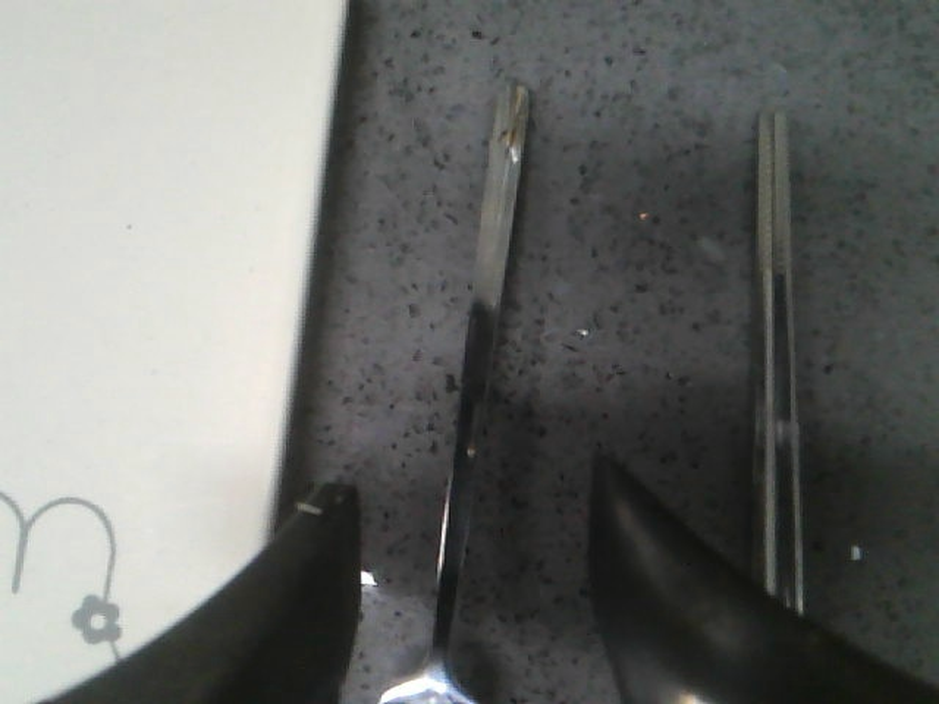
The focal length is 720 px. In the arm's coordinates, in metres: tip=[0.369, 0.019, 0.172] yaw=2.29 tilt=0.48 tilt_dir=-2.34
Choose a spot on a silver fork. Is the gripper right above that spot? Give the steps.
Silver fork: at (506, 143)
Going straight down, the gripper lands at: (492, 495)
Offset right in the image: about 0.006 m
Offset up in the image: about 0.087 m
Image right, in the arm's axes = (cos(yaw), sin(yaw)) = (cos(2.29), sin(2.29)) = (-0.659, 0.752)
Image up, in the arm's axes = (-sin(yaw), cos(yaw)) = (-0.752, -0.659)
Move = offset right * image right + offset up * image up = 0.006 * (-0.659, 0.752) + 0.087 * (-0.752, -0.659) = (-0.069, -0.053) m
Goal = tip + move = (0.369, 0.019) + (-0.069, -0.053) = (0.300, -0.034) m
Length of the move = sqrt((-0.069)^2 + (-0.053)^2) = 0.087 m
Lined up (within 0.02 m)? 0.087 >= 0.02, so no
